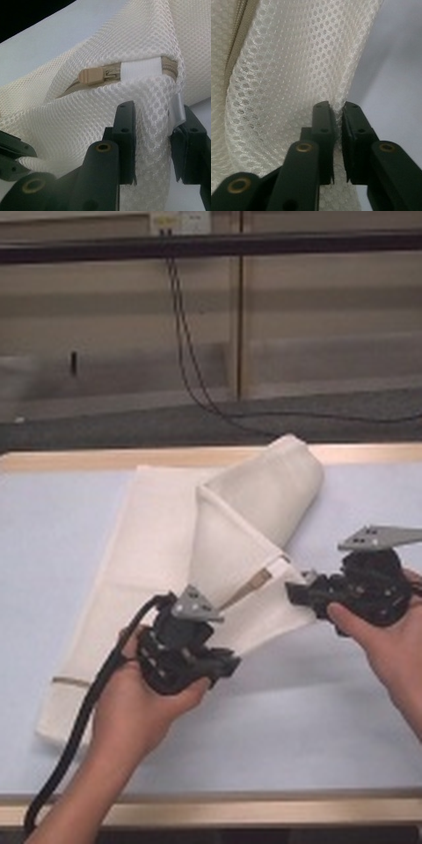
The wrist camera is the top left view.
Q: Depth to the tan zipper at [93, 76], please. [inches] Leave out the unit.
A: 5.7
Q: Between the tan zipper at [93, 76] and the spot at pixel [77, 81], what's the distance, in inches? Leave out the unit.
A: 1.0
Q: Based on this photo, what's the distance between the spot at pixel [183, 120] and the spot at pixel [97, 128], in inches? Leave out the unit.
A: 3.3
